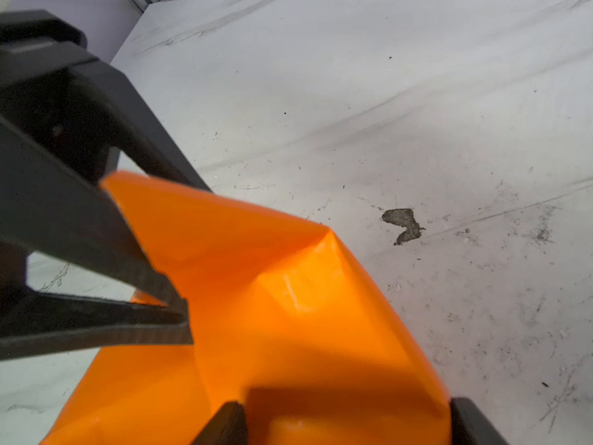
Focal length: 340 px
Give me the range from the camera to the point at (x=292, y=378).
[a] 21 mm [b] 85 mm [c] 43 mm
b
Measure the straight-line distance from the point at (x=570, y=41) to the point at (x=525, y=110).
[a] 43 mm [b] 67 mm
b
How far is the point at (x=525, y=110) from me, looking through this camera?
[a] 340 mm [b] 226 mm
b
